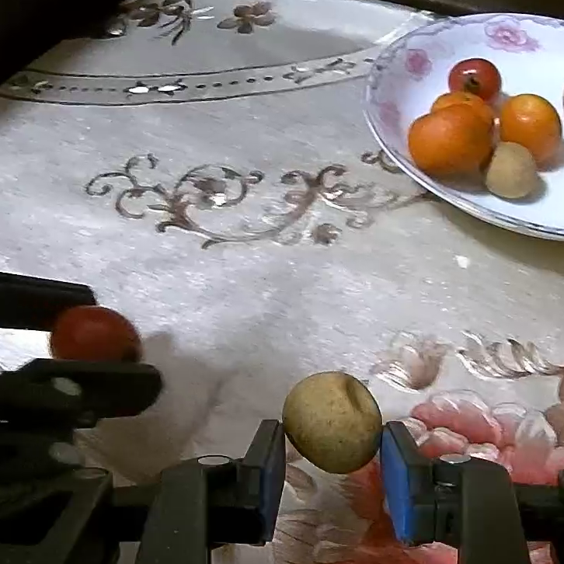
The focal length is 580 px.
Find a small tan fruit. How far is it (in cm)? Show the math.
Position in the image: (332, 421)
Edge pixels: (302, 379), (366, 465)
Apparent size = √((366 − 302)² + (465 − 379)²) = 107 px
Actual size ≈ 2.7 cm
Depth = focal length × actual size ÷ apparent size = 580 × 2.7 ÷ 107 = 14.6 cm
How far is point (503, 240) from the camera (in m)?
0.24
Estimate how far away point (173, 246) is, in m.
0.25
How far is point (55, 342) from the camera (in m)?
0.17
